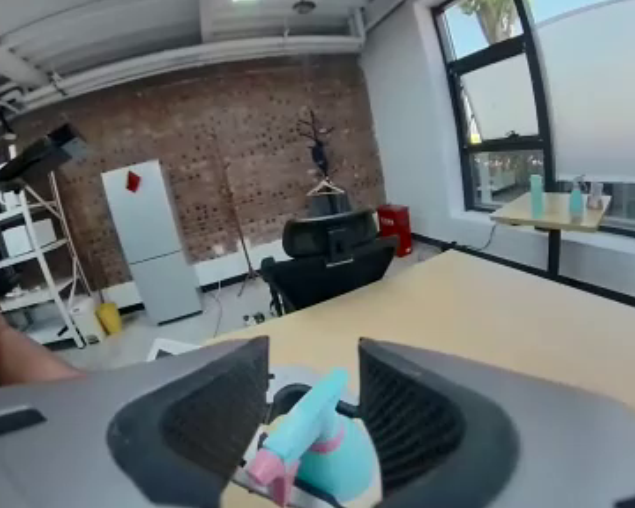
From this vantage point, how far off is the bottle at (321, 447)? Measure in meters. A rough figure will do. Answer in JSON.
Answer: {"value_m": 0.2}
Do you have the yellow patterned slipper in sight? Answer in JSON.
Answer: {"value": false}
